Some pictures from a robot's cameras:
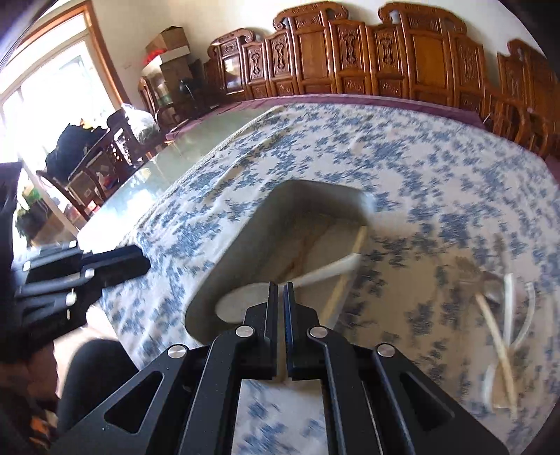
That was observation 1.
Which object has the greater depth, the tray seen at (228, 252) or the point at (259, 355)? The tray seen at (228, 252), it's more distant.
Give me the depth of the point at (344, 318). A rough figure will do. That's 191 mm.
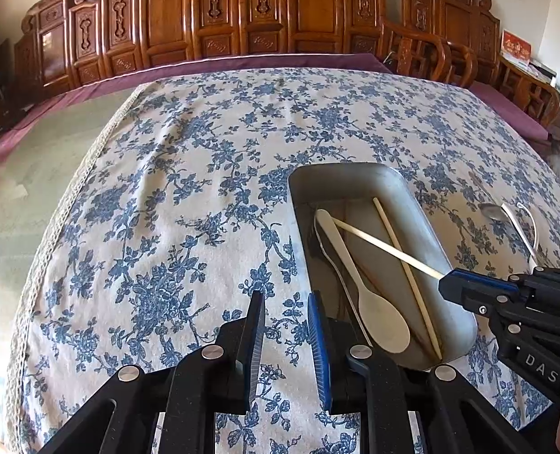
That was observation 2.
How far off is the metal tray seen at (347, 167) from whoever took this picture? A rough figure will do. Depth: 283 mm.
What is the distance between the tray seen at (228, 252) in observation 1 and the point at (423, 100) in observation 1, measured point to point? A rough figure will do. The distance is about 1277 mm.
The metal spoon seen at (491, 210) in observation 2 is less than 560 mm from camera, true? Yes.
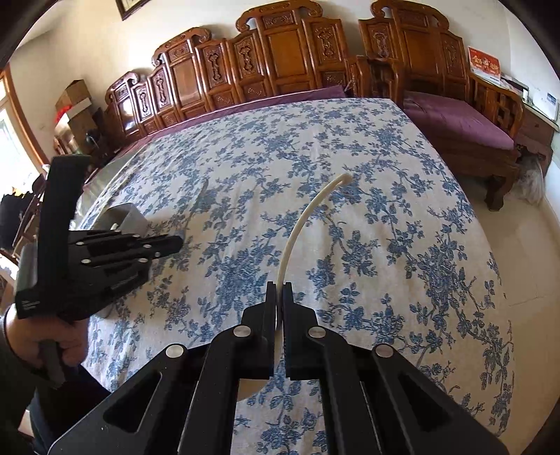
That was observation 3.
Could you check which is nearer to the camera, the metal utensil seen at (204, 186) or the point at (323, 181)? I'd say the point at (323, 181).
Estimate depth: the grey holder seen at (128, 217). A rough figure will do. It's 302 mm away.
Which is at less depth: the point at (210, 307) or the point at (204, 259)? The nearer one is the point at (210, 307).
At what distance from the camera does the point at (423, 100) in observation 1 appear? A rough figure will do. Estimated at 803 mm.
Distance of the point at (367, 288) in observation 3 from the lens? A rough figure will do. 199 mm from the camera.
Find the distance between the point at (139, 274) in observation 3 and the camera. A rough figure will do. Maybe 138 mm.
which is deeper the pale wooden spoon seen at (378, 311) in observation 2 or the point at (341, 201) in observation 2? It's the point at (341, 201) in observation 2.
